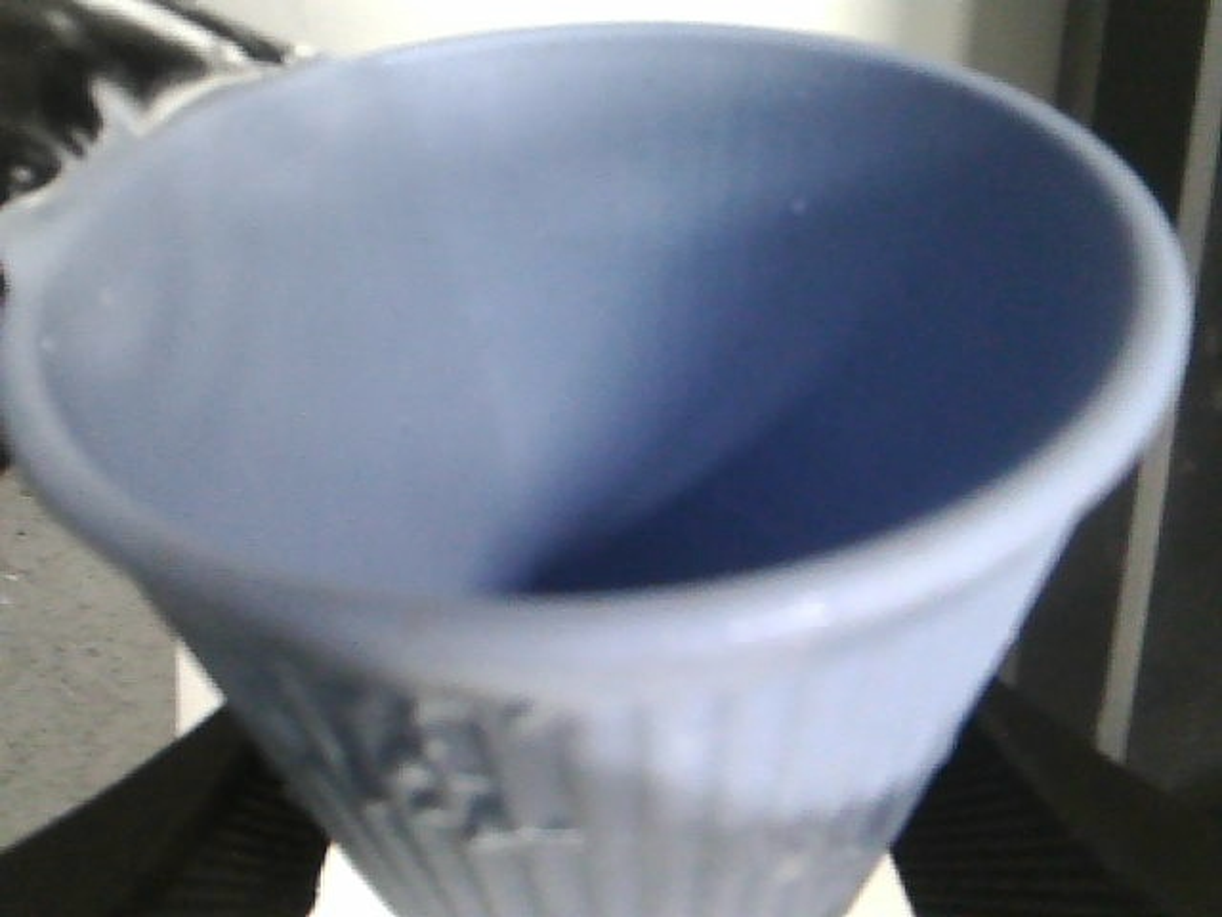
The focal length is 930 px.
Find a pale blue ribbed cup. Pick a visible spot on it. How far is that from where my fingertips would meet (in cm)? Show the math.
Where the fingertips would meet: at (623, 692), depth ≈ 11.7 cm
Pale blue ribbed cup: at (600, 421), depth ≈ 12.5 cm
Ahead = object depth − fingertip depth = 12.5 − 11.7 = 0.8 cm
Right of the fingertips ≈ -0.3 cm
Down from the fingertips ≈ -3.4 cm
Straight-line distance = √(ahead² + right² + down²) = √(0.8² + (-0.3)² + (-3.4)²) = 3.5 cm
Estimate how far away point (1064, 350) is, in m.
0.073
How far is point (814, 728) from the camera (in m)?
0.060
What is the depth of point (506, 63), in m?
0.101
